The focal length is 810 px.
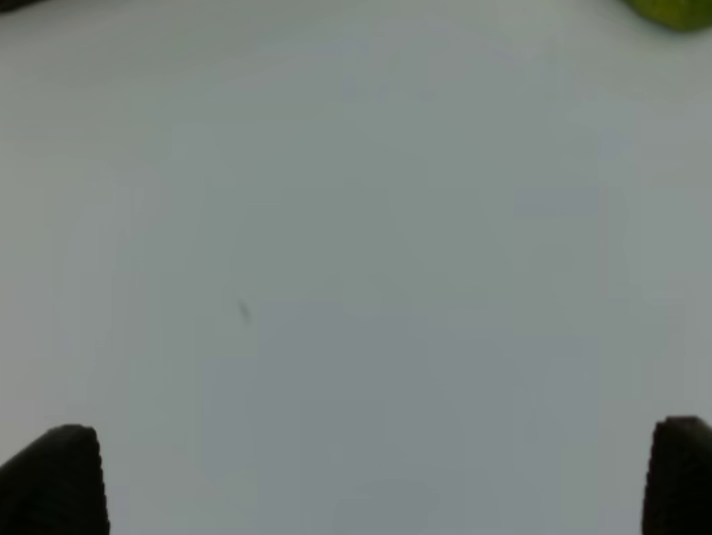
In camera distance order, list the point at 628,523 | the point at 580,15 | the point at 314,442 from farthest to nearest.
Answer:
the point at 580,15 → the point at 314,442 → the point at 628,523

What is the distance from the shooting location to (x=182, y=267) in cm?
37.7

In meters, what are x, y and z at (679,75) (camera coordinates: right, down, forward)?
(0.164, -0.097, 0.413)

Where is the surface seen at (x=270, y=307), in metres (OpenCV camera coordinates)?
(-0.040, 0.018, 0.371)

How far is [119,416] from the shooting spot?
0.356 metres

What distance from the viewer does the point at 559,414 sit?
0.363 metres

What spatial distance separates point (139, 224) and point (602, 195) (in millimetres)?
222

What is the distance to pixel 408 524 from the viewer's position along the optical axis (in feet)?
1.141

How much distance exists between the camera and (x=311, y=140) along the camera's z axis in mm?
397

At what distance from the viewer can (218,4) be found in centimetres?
41.9

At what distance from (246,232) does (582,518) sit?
19.6 centimetres

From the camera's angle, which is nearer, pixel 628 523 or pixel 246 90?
pixel 628 523

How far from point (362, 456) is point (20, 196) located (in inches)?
7.95

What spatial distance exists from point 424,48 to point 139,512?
0.259 m

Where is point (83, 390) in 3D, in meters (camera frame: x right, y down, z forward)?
(-0.120, 0.054, 0.359)

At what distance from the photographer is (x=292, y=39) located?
1.355 feet

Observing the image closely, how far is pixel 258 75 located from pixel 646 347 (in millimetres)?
228

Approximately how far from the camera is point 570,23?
41.9cm

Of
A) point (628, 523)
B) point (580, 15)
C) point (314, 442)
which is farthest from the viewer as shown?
point (580, 15)

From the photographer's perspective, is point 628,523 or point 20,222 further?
point 20,222

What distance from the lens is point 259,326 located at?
369mm

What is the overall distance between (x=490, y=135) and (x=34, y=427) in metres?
0.250
